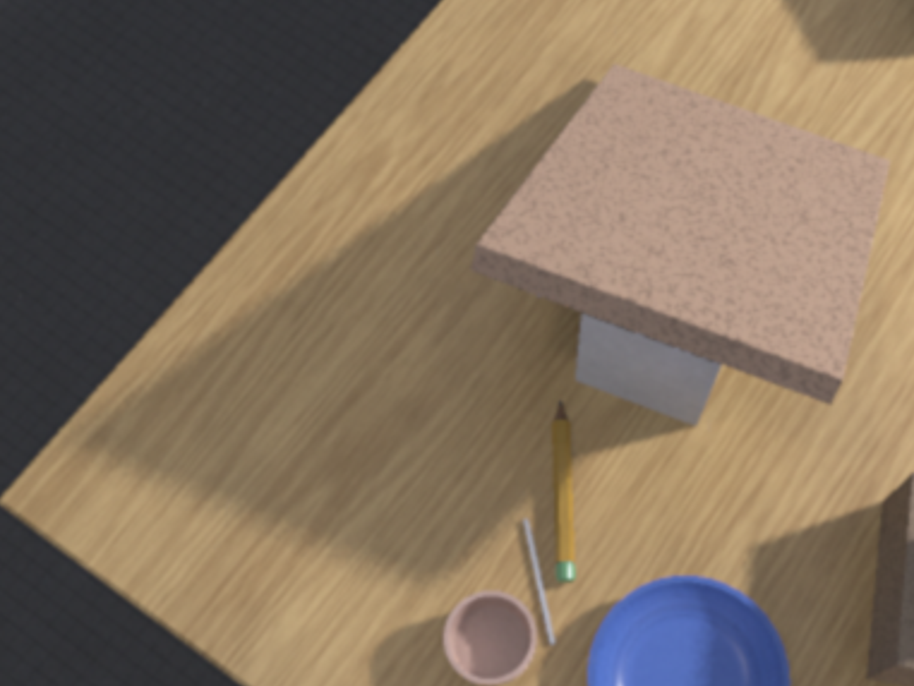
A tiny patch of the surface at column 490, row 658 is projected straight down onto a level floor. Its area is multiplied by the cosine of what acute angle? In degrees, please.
0
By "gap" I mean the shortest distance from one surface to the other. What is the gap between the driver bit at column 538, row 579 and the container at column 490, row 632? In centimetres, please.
0.7
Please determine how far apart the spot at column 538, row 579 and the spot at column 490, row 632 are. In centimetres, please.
3.2
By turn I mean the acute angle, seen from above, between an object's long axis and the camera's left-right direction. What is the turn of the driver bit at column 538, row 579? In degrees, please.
79
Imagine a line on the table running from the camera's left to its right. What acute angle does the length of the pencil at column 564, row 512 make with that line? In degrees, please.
90
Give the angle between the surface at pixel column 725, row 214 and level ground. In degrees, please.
32
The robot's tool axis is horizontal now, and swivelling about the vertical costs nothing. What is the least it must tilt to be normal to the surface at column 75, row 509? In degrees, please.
90
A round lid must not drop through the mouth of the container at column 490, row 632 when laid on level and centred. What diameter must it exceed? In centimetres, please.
3.6
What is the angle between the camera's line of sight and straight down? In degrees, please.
22
